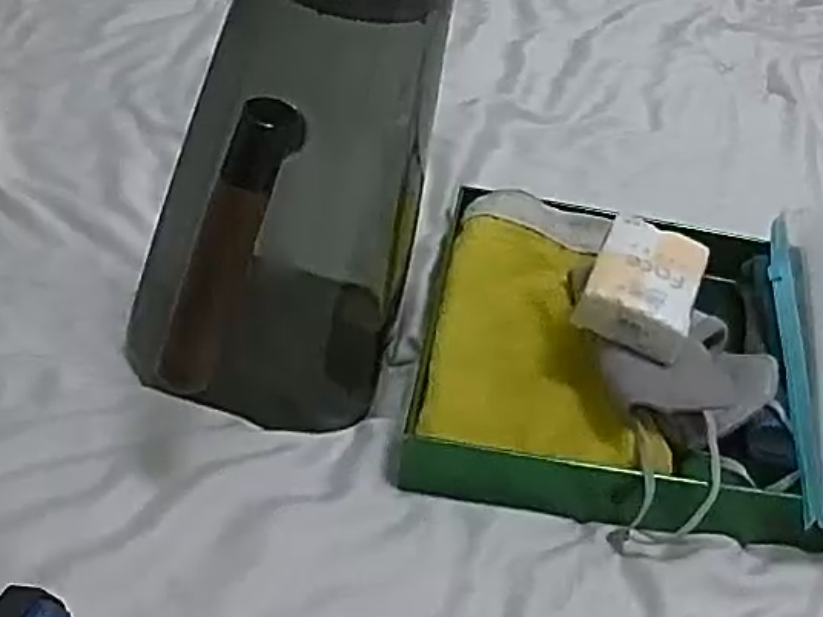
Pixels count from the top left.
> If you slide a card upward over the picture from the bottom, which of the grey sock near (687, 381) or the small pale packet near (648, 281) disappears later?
the small pale packet
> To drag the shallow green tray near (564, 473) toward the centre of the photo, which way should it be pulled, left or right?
left
